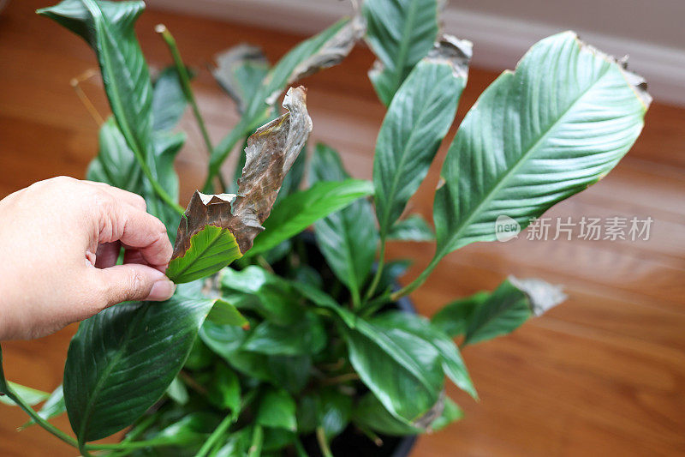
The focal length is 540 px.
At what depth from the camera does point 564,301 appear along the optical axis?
37.6 inches

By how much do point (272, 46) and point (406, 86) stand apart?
2.69 ft

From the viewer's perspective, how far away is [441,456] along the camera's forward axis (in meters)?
0.85

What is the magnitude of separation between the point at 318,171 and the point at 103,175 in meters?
0.27

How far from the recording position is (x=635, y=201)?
40.9 inches

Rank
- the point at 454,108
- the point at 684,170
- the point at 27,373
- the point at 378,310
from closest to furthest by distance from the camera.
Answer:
the point at 454,108 < the point at 378,310 < the point at 27,373 < the point at 684,170

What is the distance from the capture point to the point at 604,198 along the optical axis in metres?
1.04

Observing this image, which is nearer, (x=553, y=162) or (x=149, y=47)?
(x=553, y=162)

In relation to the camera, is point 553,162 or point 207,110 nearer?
point 553,162

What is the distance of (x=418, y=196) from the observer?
3.44 feet

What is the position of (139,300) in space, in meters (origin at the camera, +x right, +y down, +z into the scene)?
(-0.16, 0.06, 0.42)

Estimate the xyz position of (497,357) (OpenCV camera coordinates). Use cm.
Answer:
(26, 22, 92)

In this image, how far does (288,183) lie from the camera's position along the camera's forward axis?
0.68 meters

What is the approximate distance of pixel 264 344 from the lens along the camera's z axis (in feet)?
1.92

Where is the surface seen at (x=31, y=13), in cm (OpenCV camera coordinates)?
(-74, -51, 129)

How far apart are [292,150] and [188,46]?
102 cm

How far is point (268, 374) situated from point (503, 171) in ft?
1.19

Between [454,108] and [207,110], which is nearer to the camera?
[454,108]

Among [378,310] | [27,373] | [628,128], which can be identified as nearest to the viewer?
[628,128]

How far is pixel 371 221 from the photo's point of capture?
686 millimetres

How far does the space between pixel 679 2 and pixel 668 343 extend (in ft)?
2.18

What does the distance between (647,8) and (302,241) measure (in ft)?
2.87

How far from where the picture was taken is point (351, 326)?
545 millimetres
